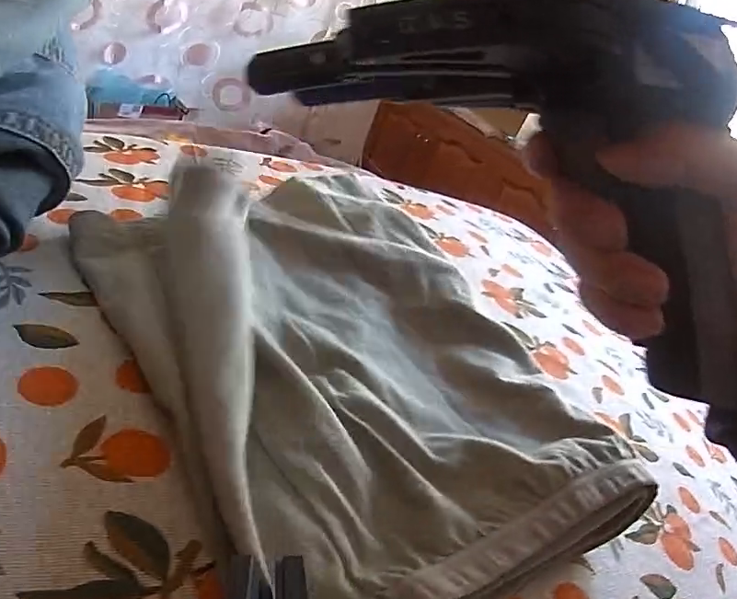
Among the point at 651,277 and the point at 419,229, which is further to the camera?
the point at 419,229

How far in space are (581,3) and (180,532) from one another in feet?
0.629

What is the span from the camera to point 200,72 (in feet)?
6.457

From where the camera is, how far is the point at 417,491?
0.171 meters

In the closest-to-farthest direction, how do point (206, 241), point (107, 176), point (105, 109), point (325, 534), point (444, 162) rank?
point (325, 534), point (206, 241), point (107, 176), point (105, 109), point (444, 162)

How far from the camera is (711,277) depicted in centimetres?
17.0

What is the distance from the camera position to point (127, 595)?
121 millimetres

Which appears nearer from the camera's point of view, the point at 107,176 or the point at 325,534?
the point at 325,534

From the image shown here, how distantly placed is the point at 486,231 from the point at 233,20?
1790 millimetres

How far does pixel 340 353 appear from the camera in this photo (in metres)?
0.218

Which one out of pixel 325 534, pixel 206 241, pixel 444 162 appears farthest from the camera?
pixel 444 162

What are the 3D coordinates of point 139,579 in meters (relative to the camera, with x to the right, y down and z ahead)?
(-0.059, 0.071, 0.126)

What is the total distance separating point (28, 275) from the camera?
0.720ft

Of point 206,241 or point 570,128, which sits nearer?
point 570,128

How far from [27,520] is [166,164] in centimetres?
31.0

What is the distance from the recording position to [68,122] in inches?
7.20

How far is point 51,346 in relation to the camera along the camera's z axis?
0.187 metres

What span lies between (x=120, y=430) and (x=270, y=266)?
0.386 ft

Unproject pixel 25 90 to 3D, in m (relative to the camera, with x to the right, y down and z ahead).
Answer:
(-0.113, -0.081, 0.165)

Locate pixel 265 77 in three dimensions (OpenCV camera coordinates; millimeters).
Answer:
(-37, -91, 216)

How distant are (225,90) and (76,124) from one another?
204.0 centimetres

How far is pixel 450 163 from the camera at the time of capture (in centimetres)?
206.4

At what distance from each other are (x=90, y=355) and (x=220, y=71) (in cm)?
206.5
